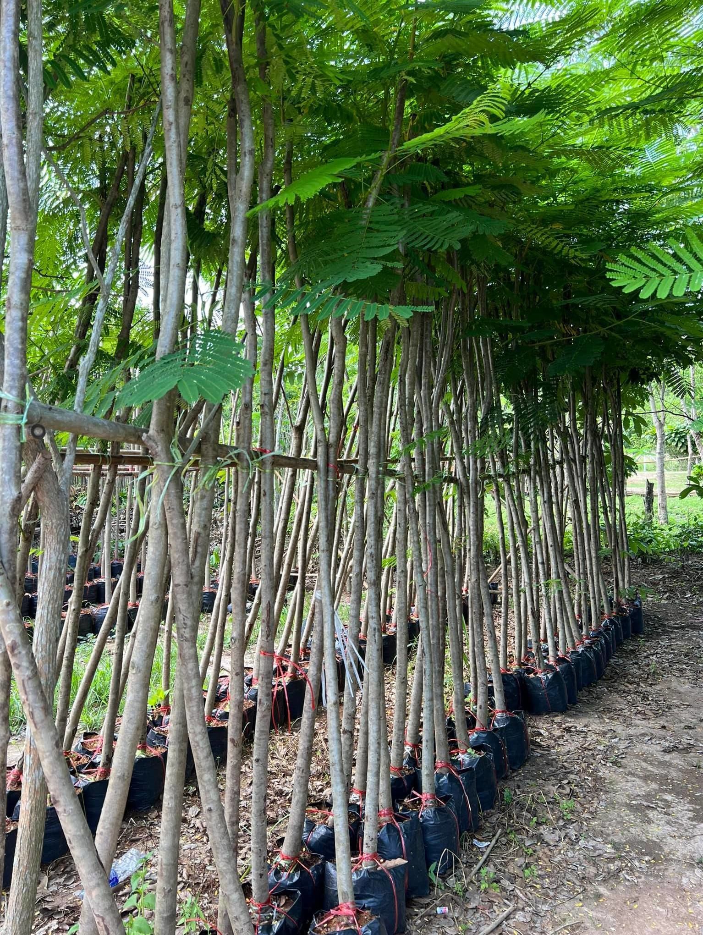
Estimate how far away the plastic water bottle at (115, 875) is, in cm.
209.8
